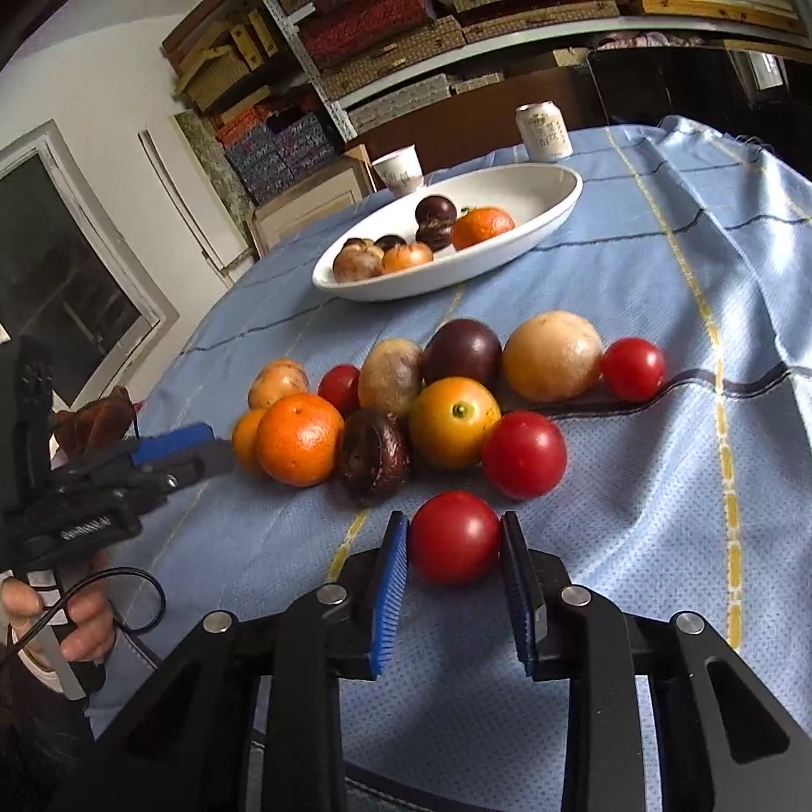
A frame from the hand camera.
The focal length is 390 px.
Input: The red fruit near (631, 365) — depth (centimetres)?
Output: About 14.0 centimetres from the camera.
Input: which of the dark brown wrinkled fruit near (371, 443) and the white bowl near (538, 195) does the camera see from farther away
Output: The white bowl is the farther one.
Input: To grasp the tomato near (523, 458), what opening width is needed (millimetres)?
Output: Just about 29 millimetres.
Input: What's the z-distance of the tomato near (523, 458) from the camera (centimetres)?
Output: Roughly 12.6 centimetres.
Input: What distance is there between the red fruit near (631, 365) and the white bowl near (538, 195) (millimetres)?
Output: Estimated: 271 millimetres.
